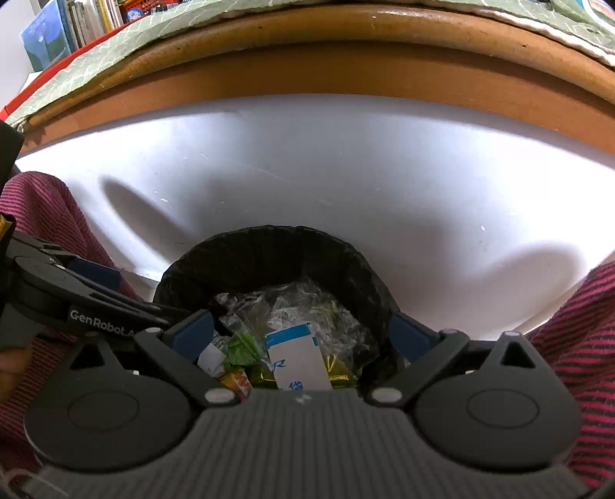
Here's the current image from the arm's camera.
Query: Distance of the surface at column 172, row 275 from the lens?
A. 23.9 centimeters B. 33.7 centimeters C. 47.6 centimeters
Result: B.
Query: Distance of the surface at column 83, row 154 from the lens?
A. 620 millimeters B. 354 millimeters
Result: B.
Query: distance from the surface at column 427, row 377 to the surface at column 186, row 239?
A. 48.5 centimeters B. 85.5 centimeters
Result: A.
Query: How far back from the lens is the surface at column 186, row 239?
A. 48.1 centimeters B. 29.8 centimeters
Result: A.
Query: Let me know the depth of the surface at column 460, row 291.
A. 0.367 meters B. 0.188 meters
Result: A.
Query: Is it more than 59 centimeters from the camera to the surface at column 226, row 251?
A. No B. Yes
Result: A.
